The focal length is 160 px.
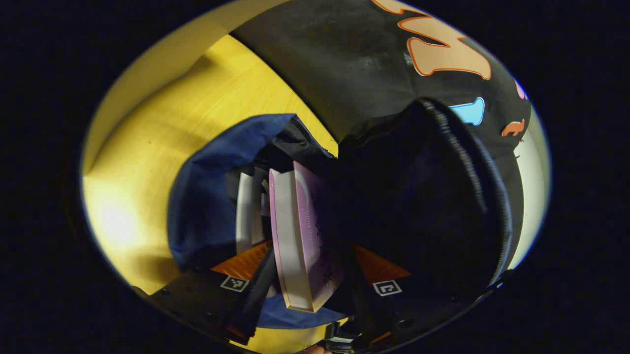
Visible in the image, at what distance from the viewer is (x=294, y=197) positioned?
0.11m

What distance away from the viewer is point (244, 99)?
209 millimetres

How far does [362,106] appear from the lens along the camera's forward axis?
14.28 inches

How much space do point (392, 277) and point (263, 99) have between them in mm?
332

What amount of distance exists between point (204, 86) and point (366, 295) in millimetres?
292

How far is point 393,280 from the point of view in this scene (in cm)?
6.3

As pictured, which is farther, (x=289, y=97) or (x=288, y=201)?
(x=289, y=97)

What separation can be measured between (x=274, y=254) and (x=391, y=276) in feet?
0.28

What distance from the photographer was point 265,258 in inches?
3.74

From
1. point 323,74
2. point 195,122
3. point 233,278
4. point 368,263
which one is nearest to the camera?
point 233,278

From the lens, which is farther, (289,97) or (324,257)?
(289,97)

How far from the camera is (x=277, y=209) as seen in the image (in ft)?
0.37

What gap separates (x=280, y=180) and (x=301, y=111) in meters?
0.33

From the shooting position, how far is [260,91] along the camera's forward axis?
9.49 inches

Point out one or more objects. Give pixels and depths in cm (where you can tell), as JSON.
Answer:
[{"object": "bag", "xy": [202, 206]}, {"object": "purple book", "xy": [305, 235], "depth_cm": 10.5}, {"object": "yellow worktop", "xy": [162, 128]}]

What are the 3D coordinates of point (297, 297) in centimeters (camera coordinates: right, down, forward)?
(-1.4, 9.6, 8.3)

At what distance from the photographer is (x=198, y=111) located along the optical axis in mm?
136

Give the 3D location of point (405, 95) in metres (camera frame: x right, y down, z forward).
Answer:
(0.226, -0.242, 0.293)
